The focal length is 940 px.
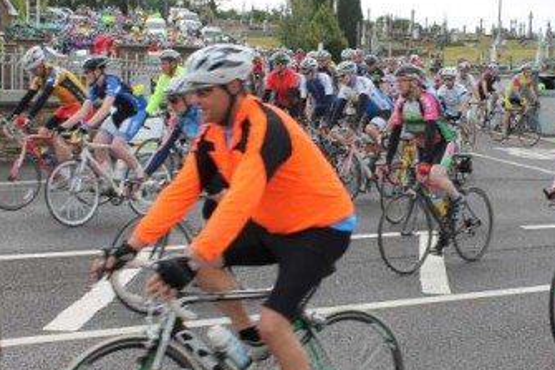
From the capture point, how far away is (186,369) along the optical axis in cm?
417

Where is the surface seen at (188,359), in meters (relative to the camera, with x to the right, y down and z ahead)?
(-0.39, 0.77, 4.17)

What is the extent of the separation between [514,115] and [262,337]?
25240mm

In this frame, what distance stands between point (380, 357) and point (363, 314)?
0.88 feet

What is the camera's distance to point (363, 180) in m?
14.8

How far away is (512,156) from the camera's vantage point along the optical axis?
23.1 m

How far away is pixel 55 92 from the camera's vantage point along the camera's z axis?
1242 cm

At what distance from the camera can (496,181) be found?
1767 centimetres

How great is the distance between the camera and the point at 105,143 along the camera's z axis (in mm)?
11920

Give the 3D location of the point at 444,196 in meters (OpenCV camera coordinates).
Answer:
(1.80, 0.13, 10.00)

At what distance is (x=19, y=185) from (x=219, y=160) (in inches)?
343

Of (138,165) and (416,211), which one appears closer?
(416,211)

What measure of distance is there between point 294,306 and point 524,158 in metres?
19.5

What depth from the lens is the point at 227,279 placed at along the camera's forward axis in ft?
14.8

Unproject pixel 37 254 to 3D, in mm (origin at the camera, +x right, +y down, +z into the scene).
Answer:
(-2478, 722, 9969)

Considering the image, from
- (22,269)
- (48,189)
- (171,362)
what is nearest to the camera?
(171,362)

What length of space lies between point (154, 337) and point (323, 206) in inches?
38.6

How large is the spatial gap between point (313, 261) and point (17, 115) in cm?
878

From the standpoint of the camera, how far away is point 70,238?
1093cm

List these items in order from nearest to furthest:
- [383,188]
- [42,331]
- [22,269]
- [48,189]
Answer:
[42,331] → [22,269] → [48,189] → [383,188]

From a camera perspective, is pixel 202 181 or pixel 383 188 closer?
pixel 202 181

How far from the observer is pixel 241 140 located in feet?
13.7
